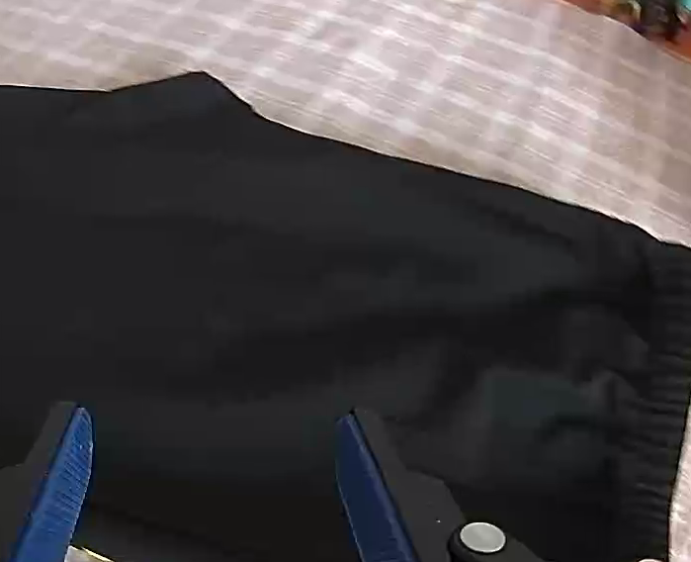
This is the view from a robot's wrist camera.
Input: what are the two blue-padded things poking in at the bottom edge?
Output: gripper fingers
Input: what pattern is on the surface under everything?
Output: a pale checked pattern
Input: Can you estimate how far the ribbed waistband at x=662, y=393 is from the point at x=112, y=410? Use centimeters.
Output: approximately 22.1 cm
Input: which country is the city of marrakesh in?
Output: morocco
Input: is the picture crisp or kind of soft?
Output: kind of soft
